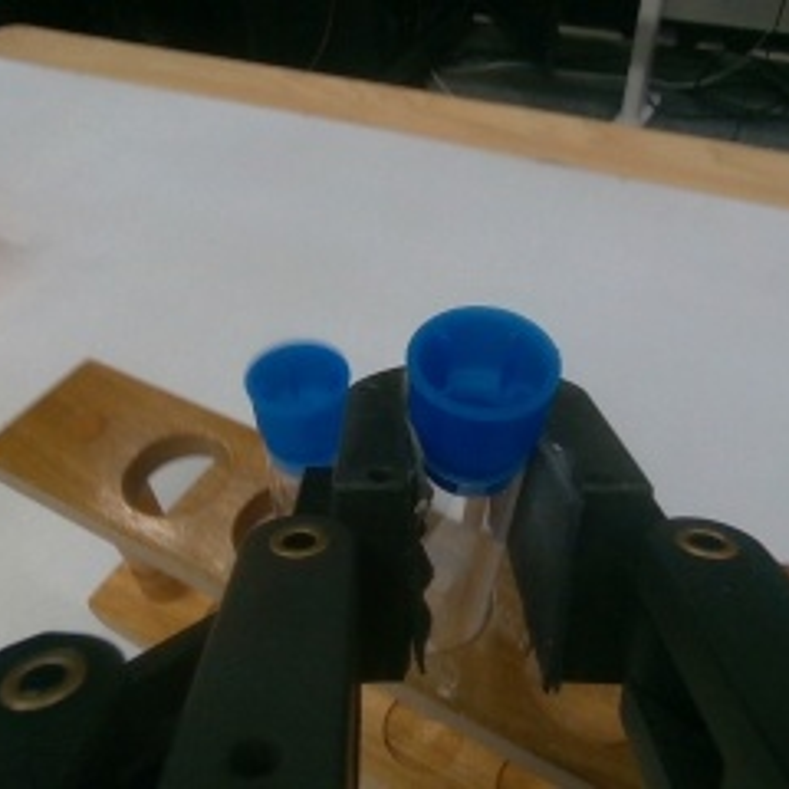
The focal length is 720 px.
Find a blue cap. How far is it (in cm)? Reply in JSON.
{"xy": [481, 353], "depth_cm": 6.9}
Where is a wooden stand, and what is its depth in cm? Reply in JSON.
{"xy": [484, 731], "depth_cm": 9.2}
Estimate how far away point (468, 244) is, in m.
0.344
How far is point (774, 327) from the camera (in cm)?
29.2
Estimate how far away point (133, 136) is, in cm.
44.4
